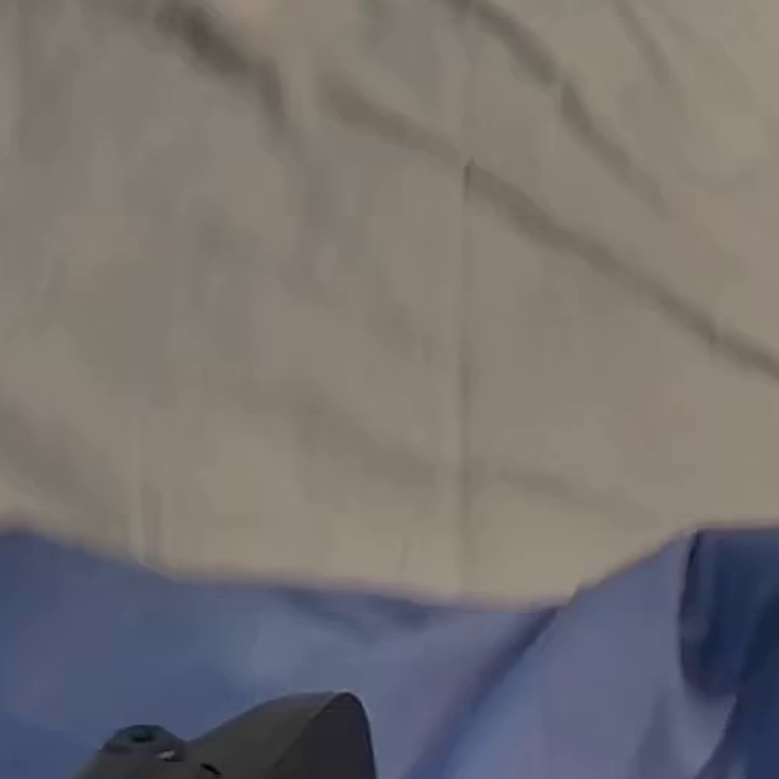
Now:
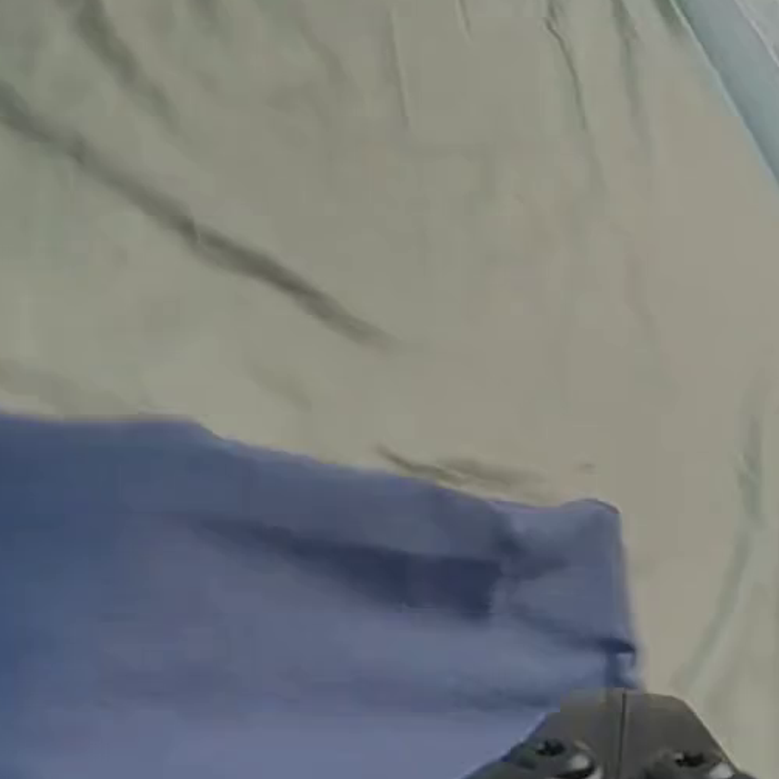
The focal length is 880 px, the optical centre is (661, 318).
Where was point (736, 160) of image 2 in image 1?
out of view
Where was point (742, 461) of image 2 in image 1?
out of view
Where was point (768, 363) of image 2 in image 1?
out of view
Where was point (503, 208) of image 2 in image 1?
out of view
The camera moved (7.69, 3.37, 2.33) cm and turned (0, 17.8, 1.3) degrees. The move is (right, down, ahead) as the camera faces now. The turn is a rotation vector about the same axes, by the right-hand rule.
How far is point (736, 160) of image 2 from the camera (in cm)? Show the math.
In image 1: out of view, so can't triangulate
Estimated depth ≈ 74.2 cm
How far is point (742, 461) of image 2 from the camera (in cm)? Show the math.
In image 1: out of view, so can't triangulate
Estimated depth ≈ 46.1 cm
